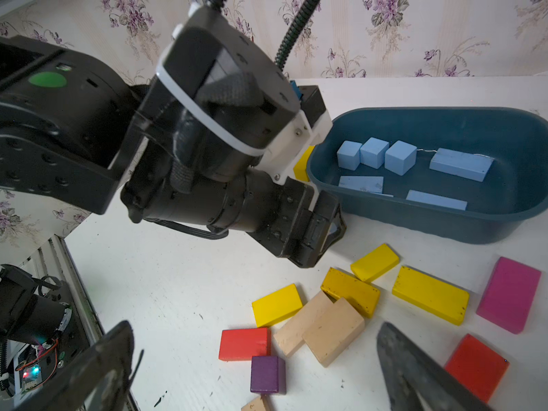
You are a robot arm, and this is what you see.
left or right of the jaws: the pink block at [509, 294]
I'm going with right.
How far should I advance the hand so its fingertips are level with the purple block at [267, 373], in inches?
Looks like 3.0 in.
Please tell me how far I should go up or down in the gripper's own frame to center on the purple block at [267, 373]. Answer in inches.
Move the gripper 6.3 in down.
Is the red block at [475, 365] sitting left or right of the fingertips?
Right!
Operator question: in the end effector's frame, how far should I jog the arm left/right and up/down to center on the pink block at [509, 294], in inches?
It's 9.3 in right and 3.1 in down.
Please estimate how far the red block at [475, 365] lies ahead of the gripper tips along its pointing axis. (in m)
0.057 m or so.
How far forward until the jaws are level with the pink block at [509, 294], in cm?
9.7 cm or so.
